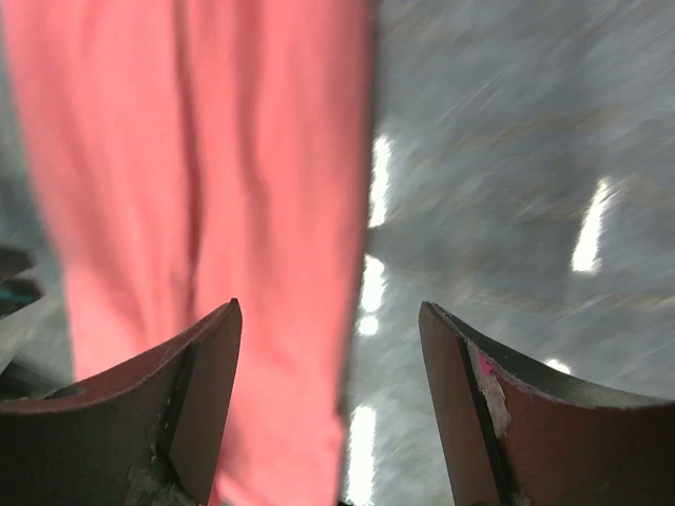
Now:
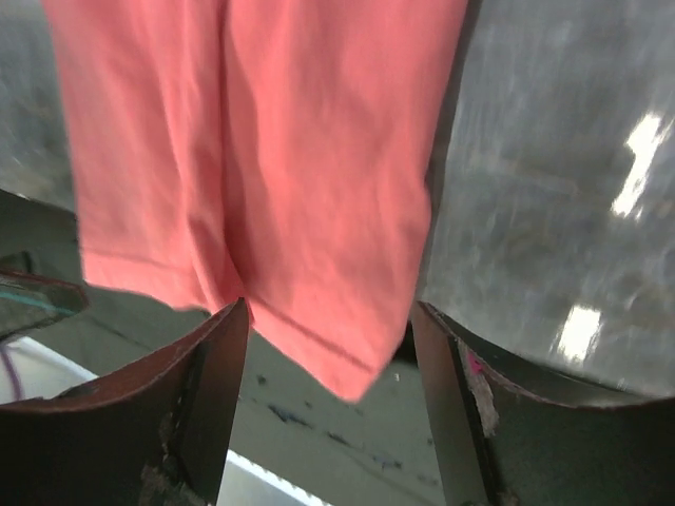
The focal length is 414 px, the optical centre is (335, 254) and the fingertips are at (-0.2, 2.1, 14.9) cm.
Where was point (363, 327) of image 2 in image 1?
[306, 504]
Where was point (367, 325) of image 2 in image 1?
[309, 502]
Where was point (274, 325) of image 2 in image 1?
[239, 492]
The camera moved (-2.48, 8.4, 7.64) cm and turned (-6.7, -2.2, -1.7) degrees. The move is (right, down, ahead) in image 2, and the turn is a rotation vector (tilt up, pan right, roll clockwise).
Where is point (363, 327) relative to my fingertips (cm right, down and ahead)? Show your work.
Same point in image 1: (306, 504)
Lens distortion: small
Corrected for the turn = (306, 504) rotated by (6.7, 2.2, 1.7) degrees = (317, 441)
Shift in y = 441 - 327 = 114 px
Pixels from centre = 441 - 254 = 187 px
Depth = (focal length × move down - pixels from centre × move ahead) / shift = (414 × 8.4 - 187 × 7.64) / 114 = (3477.6 - 1428.68) / 114 = 2048.92 / 114 = 18.0 cm
Right of the camera = (x - centre x) × depth / focal length = (363 - 335) × 18.0 / 414 = 1.2 cm
Down from the camera = (y - centre y) × depth / focal length = (327 - 254) × 18.0 / 414 = 3.2 cm
Offset = (right, down, depth) - fingertips = (1.2, 3.2, 18.0) - (-0.2, 2.1, 14.9) = (1.4, 1.1, 3.1) cm
Is that point where the fingertips would close? no
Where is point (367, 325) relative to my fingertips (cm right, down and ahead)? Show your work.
Same point in image 1: (309, 502)
Lens distortion: small
Corrected for the turn = (309, 502) rotated by (6.7, 2.2, 1.7) degrees = (320, 439)
Shift in y = 439 - 325 = 114 px
Pixels from centre = 439 - 254 = 185 px
Depth = (focal length × move down - pixels from centre × move ahead) / shift = (414 × 8.4 - 185 × 7.64) / 114 = (3477.6 - 1413.4) / 114 = 2064.2 / 114 = 18.1 cm
Right of the camera = (x - centre x) × depth / focal length = (367 - 335) × 18.1 / 414 = 1.4 cm
Down from the camera = (y - centre y) × depth / focal length = (325 - 254) × 18.1 / 414 = 3.1 cm
Offset = (right, down, depth) - fingertips = (1.4, 3.1, 18.1) - (-0.2, 2.1, 14.9) = (1.6, 1.0, 3.2) cm
Is that point where the fingertips would close? no
